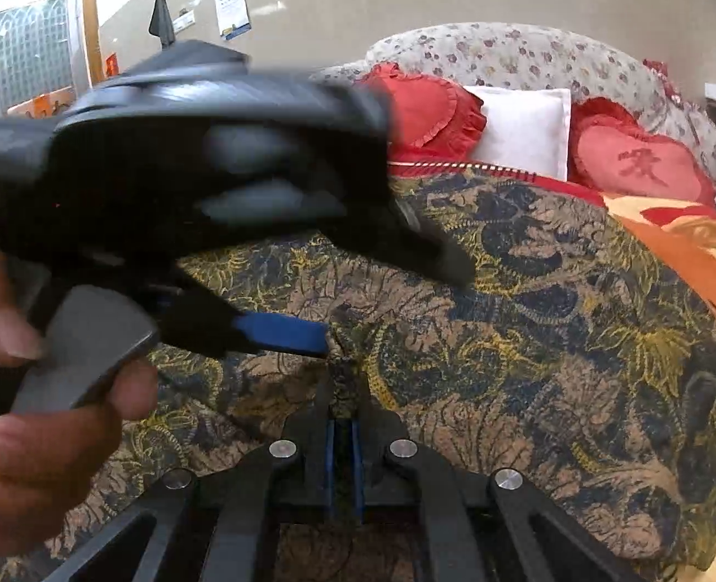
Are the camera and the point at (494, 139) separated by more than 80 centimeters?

No.

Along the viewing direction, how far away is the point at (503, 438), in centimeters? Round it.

13 centimeters.

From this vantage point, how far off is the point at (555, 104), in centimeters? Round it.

60 centimeters.

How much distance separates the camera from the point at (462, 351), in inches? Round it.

7 inches.

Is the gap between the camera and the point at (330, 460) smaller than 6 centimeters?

No.

